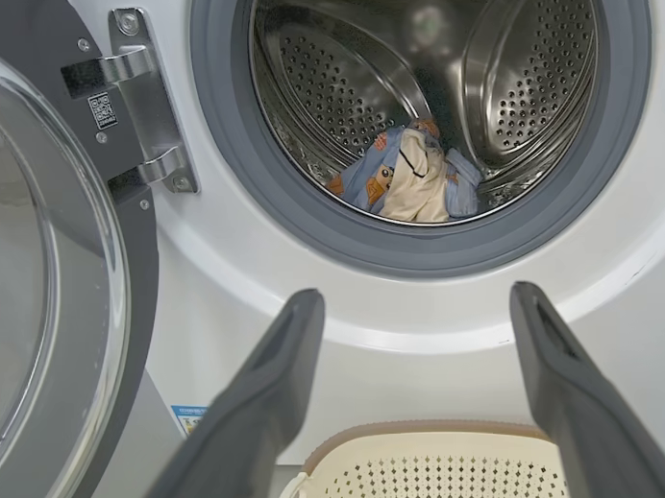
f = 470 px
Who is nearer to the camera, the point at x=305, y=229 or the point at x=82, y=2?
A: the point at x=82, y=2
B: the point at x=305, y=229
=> A
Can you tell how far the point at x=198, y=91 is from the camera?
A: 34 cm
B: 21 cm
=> A
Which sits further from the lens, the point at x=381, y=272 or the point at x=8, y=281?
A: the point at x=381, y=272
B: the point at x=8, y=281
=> A
